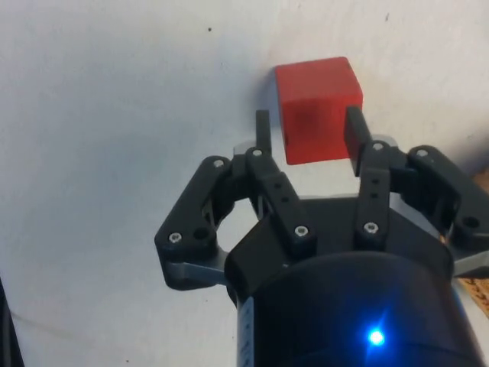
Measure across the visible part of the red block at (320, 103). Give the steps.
Real span ≈ 6.9 cm
Endpoints: (315, 60), (328, 160)
Span in pixels = √((328 − 315)² + (160 − 60)²) = 101 px
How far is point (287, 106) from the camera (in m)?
0.276
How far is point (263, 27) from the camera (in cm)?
30.4
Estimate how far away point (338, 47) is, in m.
0.314
